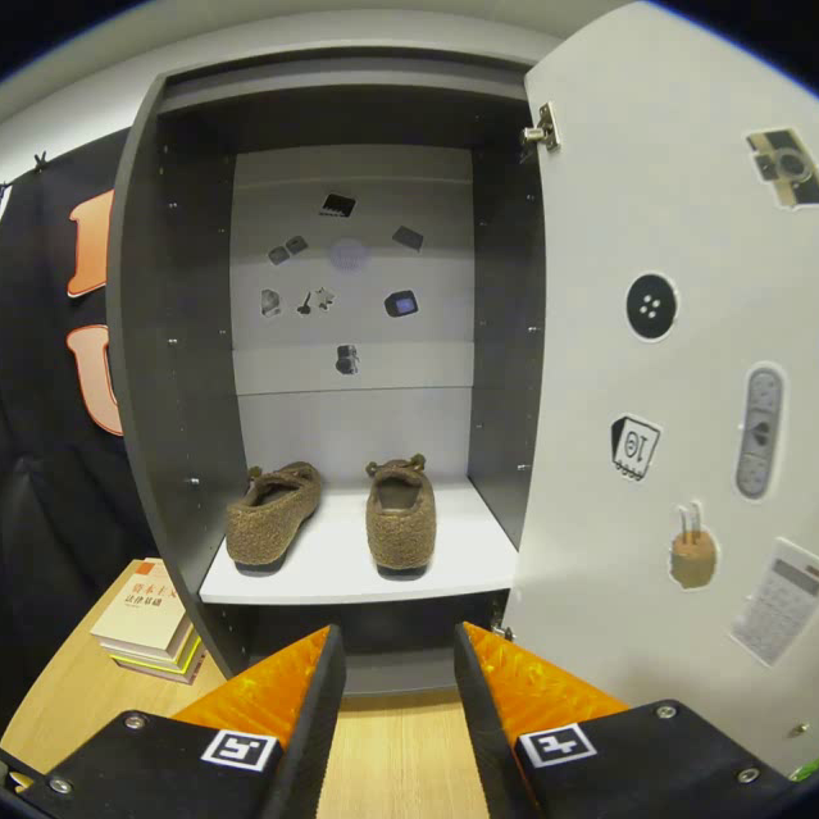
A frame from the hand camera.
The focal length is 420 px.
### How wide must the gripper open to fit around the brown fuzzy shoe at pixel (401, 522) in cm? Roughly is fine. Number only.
7

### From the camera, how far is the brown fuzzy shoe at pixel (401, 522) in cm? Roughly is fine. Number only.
42

